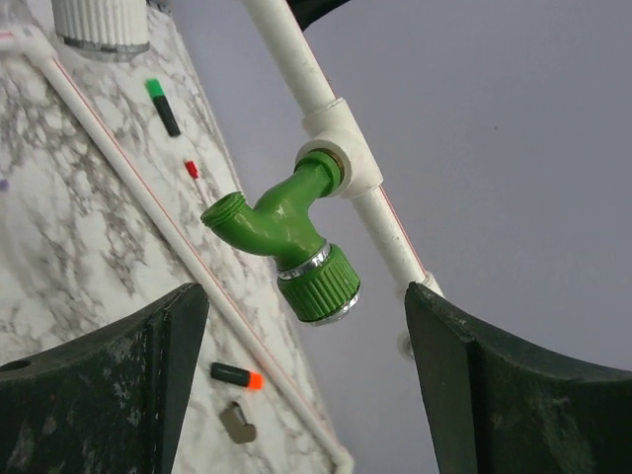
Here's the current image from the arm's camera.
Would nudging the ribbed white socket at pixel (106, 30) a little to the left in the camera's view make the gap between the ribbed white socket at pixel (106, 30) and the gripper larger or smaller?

Larger

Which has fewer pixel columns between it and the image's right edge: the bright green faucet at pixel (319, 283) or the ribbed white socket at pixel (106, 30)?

The bright green faucet

